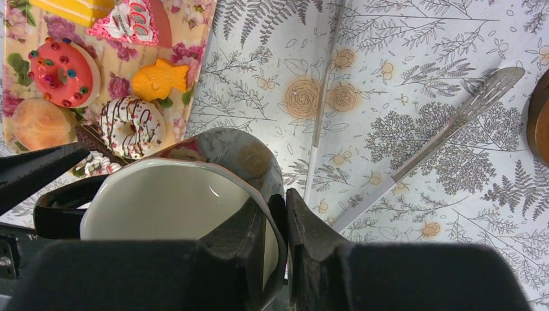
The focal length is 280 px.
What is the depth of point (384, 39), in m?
0.272
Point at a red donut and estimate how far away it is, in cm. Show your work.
Location: (63, 72)
Edge pixels: (42, 93), (87, 53)
Apparent size = √((87 - 42)² + (93 - 53)²) = 60 px
True size ≈ 6.5 cm
Distance = focal length × true size / apparent size = 280 × 6.5 / 60 = 30.3 cm
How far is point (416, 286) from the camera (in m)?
0.031
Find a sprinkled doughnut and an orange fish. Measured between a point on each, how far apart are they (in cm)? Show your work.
Sprinkled doughnut: at (132, 126), depth ≈ 31.2 cm
Orange fish: at (158, 77), depth ≈ 28.6 cm
Offset across the image ≈ 6.2 cm
Depth offset = 31.2 - 28.6 = 2.6 cm
Straight-line distance = √(offset across the image² + depth offset²) = √(6.2² + 2.6²) = 6.7 cm
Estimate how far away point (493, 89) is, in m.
0.261
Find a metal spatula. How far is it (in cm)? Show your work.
Location: (505, 77)
Edge pixels: (342, 229), (516, 67)
Apparent size = √((516 - 342)² + (229 - 67)²) = 238 px
True size ≈ 23.4 cm
Distance = focal length × true size / apparent size = 280 × 23.4 / 238 = 27.5 cm
